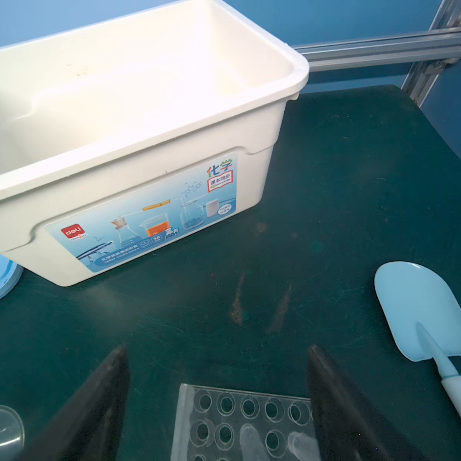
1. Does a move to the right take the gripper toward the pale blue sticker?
no
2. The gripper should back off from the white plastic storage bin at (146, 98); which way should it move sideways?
right
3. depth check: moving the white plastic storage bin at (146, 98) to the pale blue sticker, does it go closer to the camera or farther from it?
closer
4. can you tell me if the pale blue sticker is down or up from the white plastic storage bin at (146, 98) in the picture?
down
